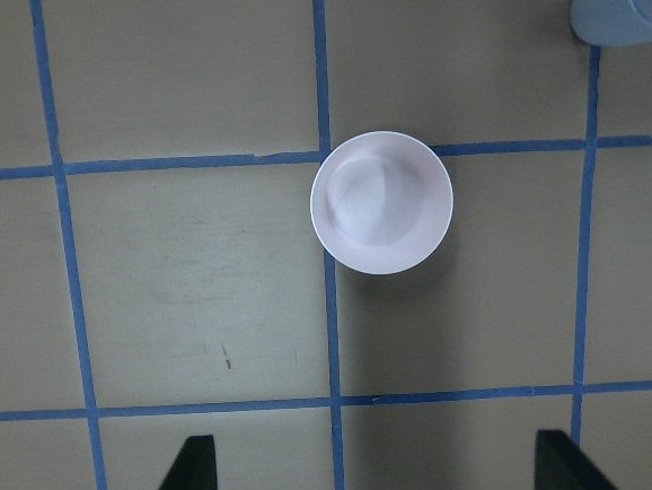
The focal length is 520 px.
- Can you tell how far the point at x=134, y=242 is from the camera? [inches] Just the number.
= 19.0
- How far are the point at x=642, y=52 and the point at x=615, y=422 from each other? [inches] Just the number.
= 13.8
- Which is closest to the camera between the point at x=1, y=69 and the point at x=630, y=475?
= point at x=1, y=69
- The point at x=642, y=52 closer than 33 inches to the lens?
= yes
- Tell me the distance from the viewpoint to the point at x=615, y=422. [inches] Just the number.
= 20.3
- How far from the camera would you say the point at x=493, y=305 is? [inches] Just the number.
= 19.5
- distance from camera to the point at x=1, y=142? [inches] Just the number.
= 18.4
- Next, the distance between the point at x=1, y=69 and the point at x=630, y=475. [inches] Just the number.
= 28.0
